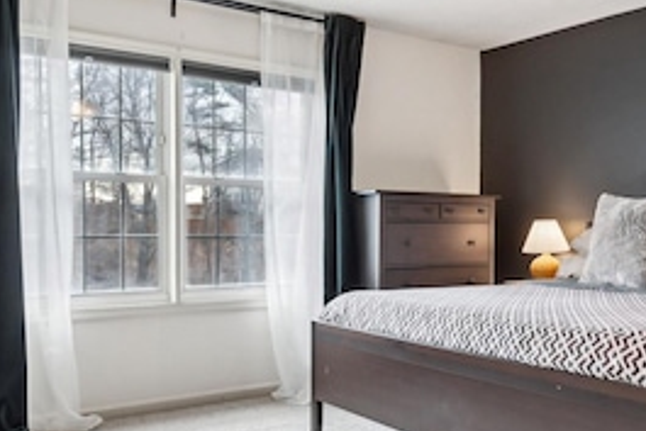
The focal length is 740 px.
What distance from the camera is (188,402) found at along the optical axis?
14.7 feet

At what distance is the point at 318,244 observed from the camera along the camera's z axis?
4.71 meters

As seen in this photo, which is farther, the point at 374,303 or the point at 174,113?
the point at 174,113

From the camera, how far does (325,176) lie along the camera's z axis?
4.75 m

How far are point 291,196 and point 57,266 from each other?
1382 mm

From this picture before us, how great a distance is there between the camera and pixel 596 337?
7.24 ft

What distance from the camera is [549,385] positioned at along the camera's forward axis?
235 cm

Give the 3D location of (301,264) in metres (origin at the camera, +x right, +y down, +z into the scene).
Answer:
(-0.11, 0.30, 4.65)

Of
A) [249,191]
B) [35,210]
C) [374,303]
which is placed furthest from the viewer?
[249,191]

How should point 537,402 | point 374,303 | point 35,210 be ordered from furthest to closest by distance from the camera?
point 35,210, point 374,303, point 537,402

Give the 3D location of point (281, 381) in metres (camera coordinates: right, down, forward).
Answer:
(-0.22, 0.99, 4.56)

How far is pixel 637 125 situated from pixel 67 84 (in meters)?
3.26

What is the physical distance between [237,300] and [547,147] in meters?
2.32

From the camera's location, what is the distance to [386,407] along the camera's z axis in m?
3.17

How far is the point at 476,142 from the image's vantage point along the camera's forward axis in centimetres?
562

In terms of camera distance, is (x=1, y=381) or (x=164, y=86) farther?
(x=164, y=86)

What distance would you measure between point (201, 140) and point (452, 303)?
7.11ft

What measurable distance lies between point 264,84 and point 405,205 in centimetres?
114

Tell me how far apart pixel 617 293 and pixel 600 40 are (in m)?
2.05

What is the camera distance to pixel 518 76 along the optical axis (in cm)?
528

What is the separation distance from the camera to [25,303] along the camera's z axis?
390cm

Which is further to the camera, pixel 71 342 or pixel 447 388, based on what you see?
pixel 71 342

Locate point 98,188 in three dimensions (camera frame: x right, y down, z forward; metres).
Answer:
(-1.21, -0.15, 4.30)
